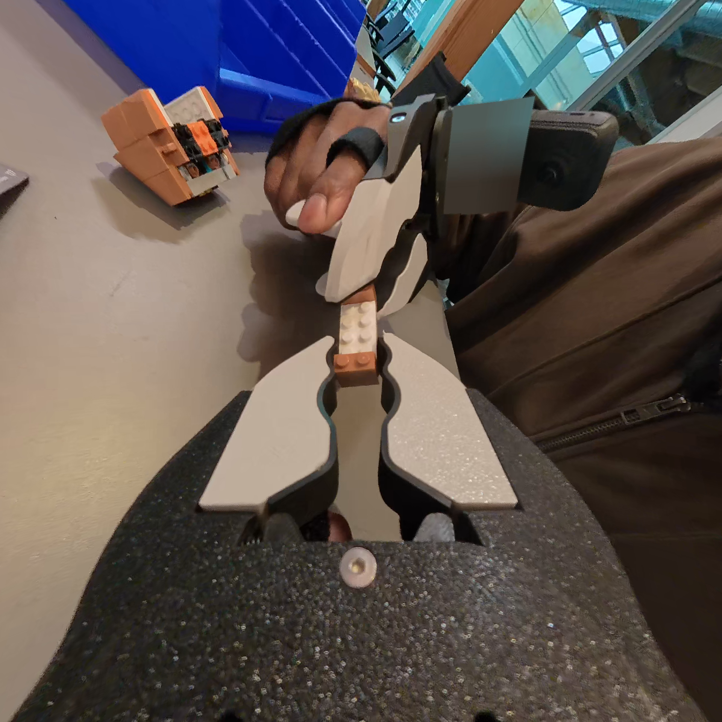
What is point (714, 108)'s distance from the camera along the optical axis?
1.533 meters

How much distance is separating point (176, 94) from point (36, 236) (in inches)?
6.79

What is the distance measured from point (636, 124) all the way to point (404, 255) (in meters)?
5.374

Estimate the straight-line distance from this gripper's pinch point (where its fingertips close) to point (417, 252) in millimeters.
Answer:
73

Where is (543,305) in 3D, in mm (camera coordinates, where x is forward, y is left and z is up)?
(306, -184, 56)

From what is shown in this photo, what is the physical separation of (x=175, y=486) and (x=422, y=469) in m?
0.055

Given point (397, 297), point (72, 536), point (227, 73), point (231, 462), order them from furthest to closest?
point (227, 73)
point (397, 297)
point (72, 536)
point (231, 462)

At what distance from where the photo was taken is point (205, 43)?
200 mm

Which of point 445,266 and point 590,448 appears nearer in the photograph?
point 590,448

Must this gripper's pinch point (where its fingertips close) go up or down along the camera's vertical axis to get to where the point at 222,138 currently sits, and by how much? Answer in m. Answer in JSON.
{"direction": "up", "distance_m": 0.136}

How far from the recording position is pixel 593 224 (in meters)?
0.280

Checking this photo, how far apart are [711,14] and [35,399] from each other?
453.6 cm

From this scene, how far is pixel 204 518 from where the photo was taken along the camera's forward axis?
61 mm

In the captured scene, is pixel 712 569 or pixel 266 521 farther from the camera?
pixel 712 569

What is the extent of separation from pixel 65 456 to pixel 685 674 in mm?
328

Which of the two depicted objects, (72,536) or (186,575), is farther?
(72,536)

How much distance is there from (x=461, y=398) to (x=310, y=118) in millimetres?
192

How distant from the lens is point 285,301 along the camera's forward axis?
0.221 metres

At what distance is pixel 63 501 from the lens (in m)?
0.105

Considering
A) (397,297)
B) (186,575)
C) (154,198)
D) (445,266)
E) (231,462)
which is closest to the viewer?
(186,575)

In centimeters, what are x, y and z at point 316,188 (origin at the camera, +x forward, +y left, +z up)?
(13.7, 2.0, 7.8)

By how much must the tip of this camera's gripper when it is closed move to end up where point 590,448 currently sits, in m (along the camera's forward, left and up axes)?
(0.088, -0.176, -0.076)

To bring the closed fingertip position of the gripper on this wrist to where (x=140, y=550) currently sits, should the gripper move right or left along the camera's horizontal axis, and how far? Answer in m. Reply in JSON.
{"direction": "left", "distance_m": 0.040}

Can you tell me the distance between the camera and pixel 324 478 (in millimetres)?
70

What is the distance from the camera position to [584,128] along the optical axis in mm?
148

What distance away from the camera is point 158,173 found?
0.172 metres

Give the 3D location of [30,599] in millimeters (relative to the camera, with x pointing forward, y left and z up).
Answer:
(90, 99, -71)
